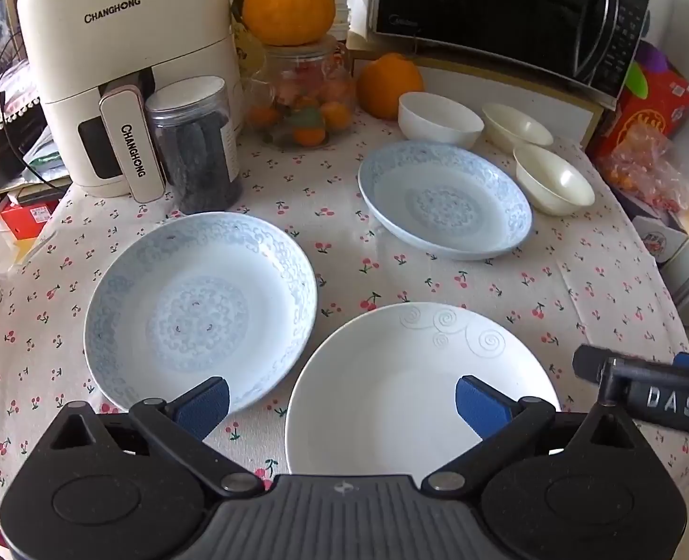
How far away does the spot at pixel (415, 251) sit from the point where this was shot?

About 29 cm

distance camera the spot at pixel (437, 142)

About 35 cm

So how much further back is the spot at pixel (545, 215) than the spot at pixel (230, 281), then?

About 9 cm

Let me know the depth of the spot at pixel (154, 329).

About 22 cm

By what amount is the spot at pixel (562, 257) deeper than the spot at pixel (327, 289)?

About 5 cm

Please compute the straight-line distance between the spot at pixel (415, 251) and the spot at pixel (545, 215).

About 18 cm

